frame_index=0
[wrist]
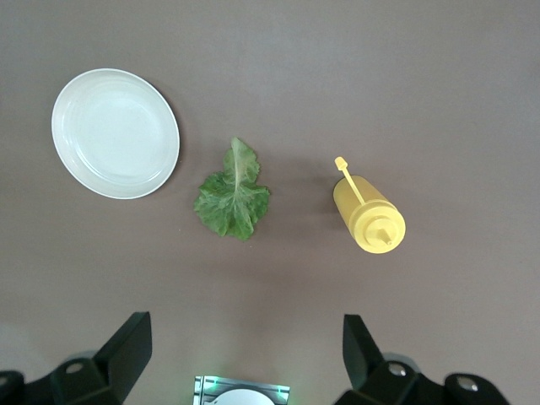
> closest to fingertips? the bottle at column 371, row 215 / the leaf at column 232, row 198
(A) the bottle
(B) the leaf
A
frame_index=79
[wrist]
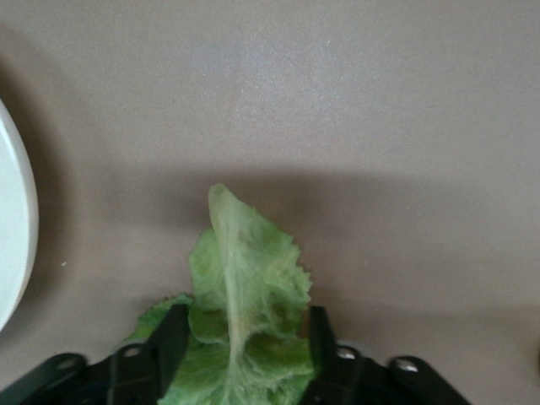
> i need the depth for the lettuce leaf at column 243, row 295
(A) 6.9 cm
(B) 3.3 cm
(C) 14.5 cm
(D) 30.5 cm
C
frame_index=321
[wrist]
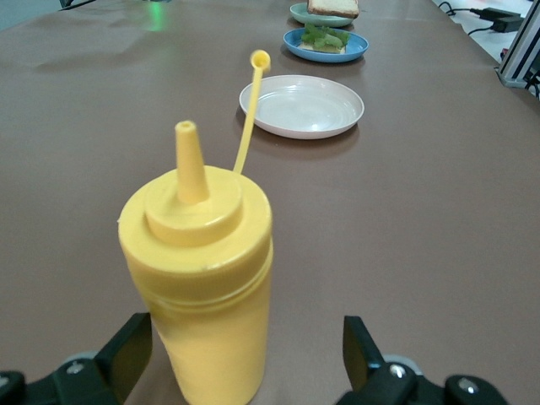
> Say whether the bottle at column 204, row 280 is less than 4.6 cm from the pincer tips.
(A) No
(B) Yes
A
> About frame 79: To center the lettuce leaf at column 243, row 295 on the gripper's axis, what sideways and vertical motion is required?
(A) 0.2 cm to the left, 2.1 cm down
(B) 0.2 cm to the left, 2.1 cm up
B
